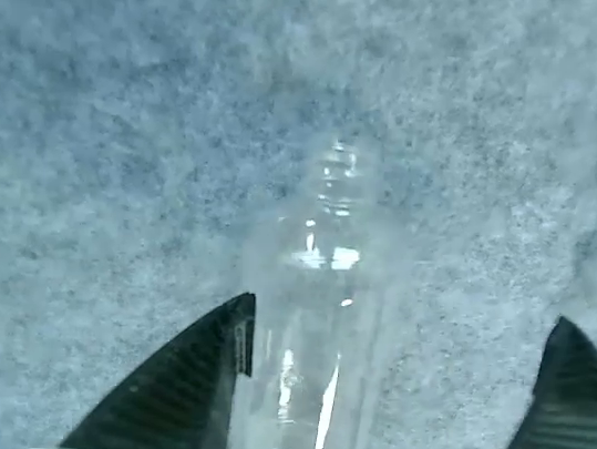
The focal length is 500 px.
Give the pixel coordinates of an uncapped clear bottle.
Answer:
(316, 318)

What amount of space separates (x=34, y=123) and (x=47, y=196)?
2.2 centimetres

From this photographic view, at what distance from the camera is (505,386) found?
17.1 cm

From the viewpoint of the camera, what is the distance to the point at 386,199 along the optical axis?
0.144 meters

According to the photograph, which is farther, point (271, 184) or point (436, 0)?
point (271, 184)

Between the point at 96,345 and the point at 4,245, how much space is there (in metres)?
0.043

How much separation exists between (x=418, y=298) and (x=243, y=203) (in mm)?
63

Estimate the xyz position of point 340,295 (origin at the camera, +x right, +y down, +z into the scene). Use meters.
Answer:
(0.013, 0.022, 0.158)

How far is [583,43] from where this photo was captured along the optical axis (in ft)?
0.411

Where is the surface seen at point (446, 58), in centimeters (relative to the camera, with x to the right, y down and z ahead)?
(3.8, -4.3, 12.8)

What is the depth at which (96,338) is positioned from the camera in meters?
0.168

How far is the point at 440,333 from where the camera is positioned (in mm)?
163

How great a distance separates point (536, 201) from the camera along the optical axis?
143mm

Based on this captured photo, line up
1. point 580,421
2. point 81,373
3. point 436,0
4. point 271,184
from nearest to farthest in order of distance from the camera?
point 580,421, point 436,0, point 271,184, point 81,373

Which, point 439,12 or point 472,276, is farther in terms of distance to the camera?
point 472,276

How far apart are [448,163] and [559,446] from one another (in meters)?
0.080

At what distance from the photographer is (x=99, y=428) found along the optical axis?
0.080 meters

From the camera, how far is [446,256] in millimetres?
152
